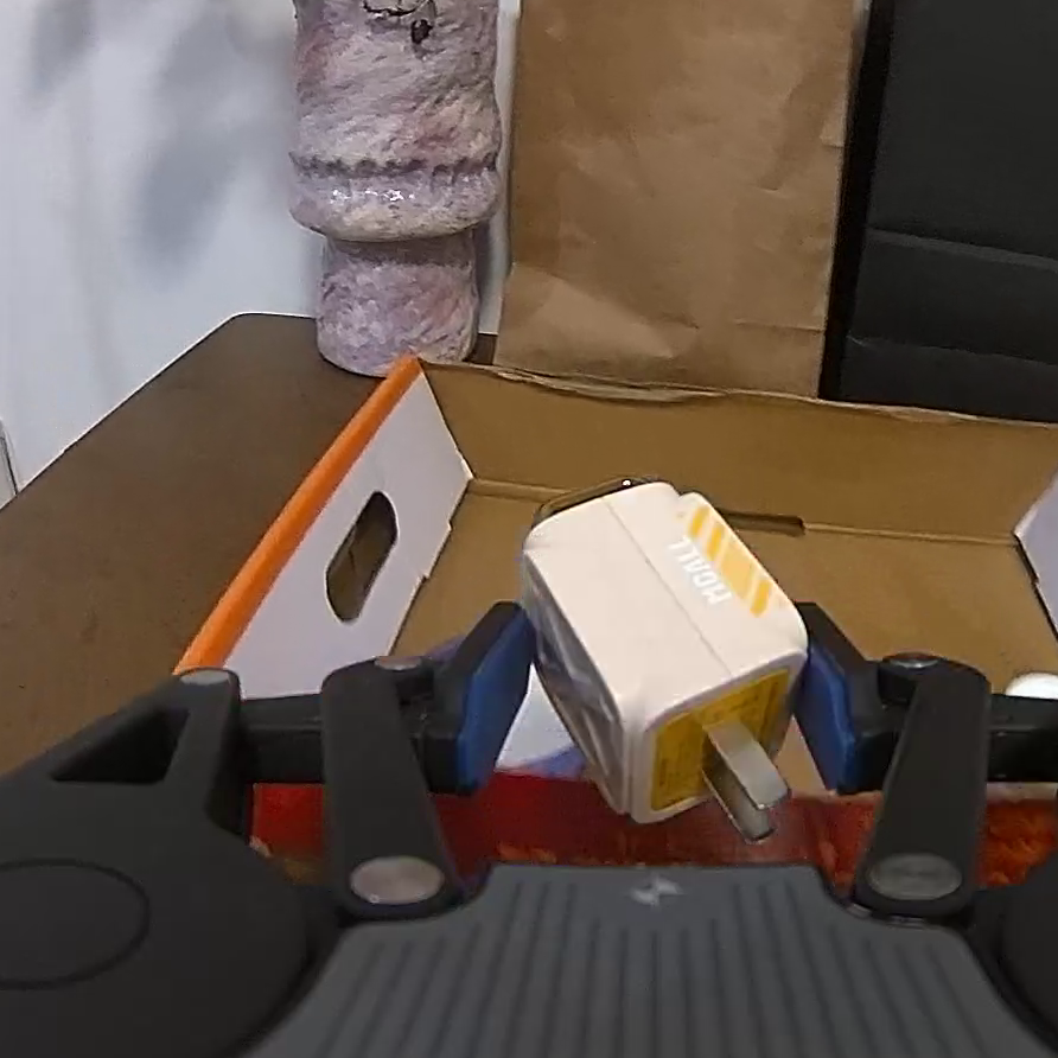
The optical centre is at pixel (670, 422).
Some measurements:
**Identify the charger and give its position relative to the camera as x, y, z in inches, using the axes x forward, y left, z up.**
[4.8, -0.1, -1.4]

